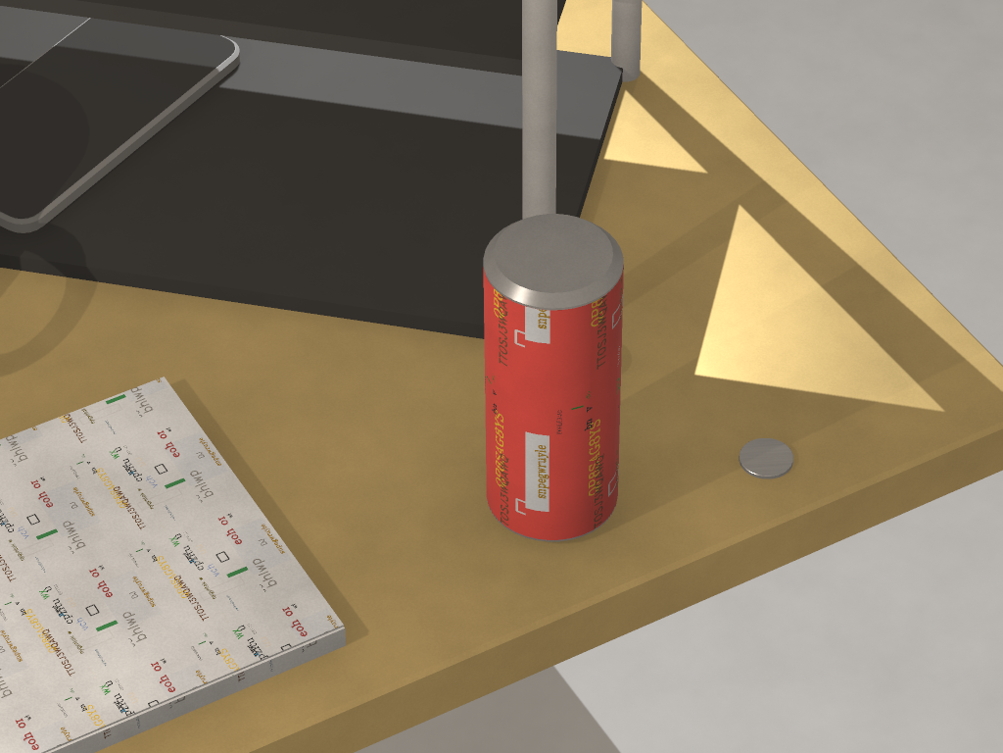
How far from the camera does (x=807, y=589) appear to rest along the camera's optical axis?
2251 mm

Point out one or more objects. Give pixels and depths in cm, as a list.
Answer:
- can (552, 376): 125.8 cm

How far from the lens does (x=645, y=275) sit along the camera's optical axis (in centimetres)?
144.2

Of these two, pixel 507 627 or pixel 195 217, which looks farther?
pixel 195 217

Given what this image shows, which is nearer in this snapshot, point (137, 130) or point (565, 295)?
point (565, 295)

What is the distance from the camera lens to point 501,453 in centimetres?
130.0

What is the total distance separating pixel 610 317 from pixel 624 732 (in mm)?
944

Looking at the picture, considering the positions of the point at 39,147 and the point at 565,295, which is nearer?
the point at 565,295

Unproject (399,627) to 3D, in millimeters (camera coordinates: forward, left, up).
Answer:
(1295, 40, -98)

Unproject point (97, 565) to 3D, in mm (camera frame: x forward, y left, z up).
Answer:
(1304, 159, -74)

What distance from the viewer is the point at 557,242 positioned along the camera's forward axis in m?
1.255

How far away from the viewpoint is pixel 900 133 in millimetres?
2600

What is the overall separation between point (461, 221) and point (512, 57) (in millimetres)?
163

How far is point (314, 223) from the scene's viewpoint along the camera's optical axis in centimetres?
145.6

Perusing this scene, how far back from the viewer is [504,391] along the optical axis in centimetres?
127.5

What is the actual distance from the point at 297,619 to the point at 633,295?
0.785 ft

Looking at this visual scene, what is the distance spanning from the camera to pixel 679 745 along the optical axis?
2.153 meters

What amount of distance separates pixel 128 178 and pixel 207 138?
43 millimetres
